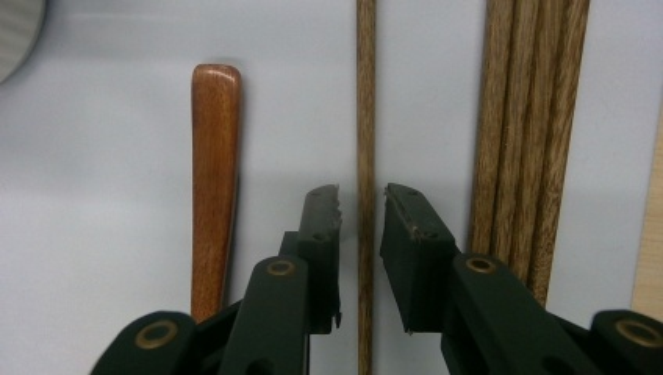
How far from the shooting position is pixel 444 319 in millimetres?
74

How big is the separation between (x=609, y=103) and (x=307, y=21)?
0.317 ft

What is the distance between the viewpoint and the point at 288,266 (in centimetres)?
7.1

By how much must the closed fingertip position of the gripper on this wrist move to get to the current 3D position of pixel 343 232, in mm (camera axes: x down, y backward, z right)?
(6, -2, -5)

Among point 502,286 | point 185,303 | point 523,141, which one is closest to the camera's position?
point 502,286

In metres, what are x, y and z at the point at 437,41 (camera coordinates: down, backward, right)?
(-0.046, -0.105, 0.033)

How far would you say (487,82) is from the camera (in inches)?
3.96

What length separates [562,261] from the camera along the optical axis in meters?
0.11

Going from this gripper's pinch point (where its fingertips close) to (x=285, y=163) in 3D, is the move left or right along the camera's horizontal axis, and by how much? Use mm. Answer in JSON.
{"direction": "left", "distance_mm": 24}

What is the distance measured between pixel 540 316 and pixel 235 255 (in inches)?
3.61

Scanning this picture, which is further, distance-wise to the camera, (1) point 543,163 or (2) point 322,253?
(1) point 543,163

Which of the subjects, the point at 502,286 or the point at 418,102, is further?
the point at 418,102

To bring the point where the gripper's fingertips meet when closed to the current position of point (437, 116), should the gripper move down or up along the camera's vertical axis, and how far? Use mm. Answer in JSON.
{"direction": "up", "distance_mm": 31}

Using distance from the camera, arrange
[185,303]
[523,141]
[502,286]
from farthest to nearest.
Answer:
[185,303] > [523,141] > [502,286]

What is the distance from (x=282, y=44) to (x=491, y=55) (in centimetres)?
6.4

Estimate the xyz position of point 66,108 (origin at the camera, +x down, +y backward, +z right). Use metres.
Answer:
(-0.028, -0.118, -0.093)

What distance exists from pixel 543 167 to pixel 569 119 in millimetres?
16

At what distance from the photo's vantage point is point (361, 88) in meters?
0.11

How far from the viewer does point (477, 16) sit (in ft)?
0.34

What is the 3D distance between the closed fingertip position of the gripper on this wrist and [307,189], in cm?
1.9

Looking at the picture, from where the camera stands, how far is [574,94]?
0.10 m

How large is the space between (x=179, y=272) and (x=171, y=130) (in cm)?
5.0

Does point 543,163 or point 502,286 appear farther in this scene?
point 543,163

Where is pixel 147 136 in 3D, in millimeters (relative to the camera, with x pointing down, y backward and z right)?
(-18, -117, -63)

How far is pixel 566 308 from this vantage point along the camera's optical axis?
11.0 centimetres

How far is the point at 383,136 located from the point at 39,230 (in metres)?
0.13

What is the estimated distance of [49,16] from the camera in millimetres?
115
